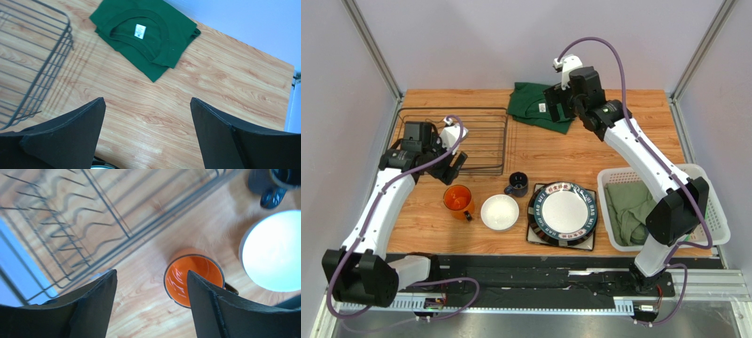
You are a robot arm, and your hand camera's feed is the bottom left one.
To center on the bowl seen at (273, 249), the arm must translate right.
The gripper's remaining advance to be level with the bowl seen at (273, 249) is 105 mm.
